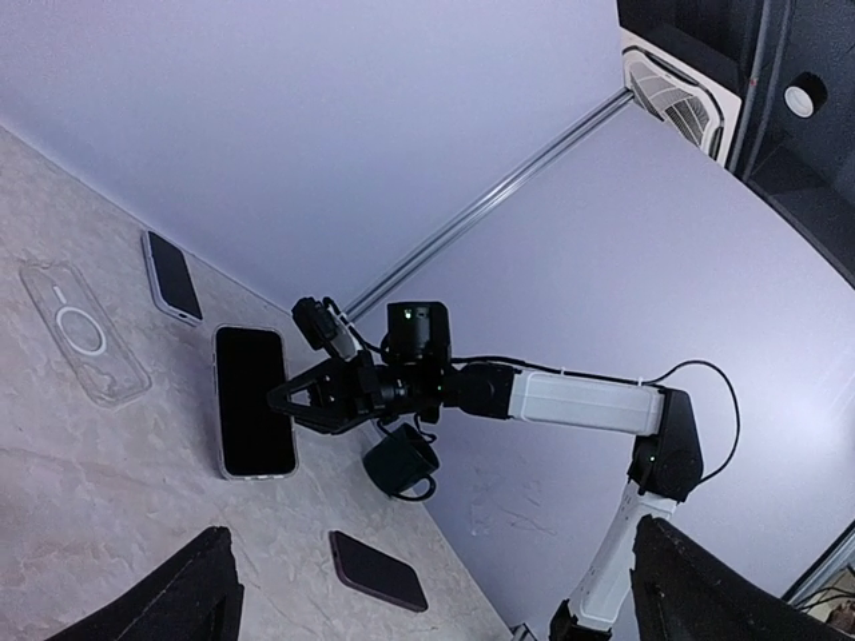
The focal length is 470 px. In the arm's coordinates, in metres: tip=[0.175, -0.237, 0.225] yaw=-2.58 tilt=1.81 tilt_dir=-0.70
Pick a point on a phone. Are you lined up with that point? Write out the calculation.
Phone: at (366, 570)
Where the gripper would land if lowered straight down: below the image
Error right in the image ≈ 0.144 m
Error up in the image ≈ 0.350 m
Image right, in the arm's axes = (cos(yaw), sin(yaw)) = (cos(-2.58), sin(-2.58)) = (-0.846, -0.533)
Image up, in the arm's axes = (-sin(yaw), cos(yaw)) = (0.533, -0.846)
Move = error right × image right + error up × image up = 0.144 × (-0.846, -0.533) + 0.350 × (0.533, -0.846) = (0.065, -0.373) m
New position = tip + move = (0.175, -0.237) + (0.065, -0.373) = (0.240, -0.610) m
Distance to move = √(0.065² + (-0.373)²) = 0.379 m
Lined up (within 0.02 m)? 0.379 ≥ 0.02, so no
